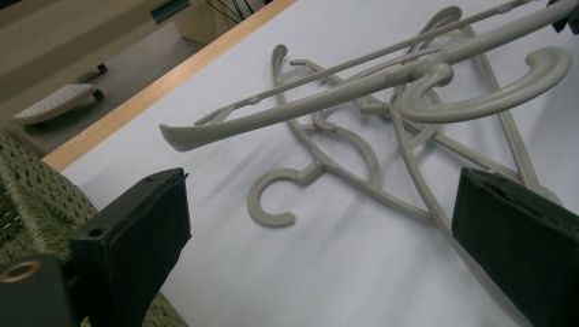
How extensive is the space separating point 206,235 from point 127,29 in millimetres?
1410

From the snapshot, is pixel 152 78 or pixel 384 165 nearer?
pixel 384 165

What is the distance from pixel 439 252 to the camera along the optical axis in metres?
0.226

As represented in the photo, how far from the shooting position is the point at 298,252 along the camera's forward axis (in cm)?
24.8

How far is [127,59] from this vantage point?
78.39 inches

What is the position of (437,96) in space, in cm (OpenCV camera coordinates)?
(15.6, -7.2, 31.2)

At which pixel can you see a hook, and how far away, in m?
(256, 203), 0.286 m

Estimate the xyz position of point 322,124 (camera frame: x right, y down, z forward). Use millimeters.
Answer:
(36, -43, 324)

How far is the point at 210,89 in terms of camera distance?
436 mm

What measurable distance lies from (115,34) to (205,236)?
138.7cm

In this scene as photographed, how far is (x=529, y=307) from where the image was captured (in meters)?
0.069

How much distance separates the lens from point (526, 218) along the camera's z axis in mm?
68

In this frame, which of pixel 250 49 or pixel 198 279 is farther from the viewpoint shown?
pixel 250 49

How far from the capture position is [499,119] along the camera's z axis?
0.979 ft

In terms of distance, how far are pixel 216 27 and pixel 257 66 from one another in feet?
4.880

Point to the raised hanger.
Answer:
[307, 102]

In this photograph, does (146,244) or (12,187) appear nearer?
(146,244)

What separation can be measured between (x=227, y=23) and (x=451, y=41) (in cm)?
156.4

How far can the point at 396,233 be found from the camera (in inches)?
9.57
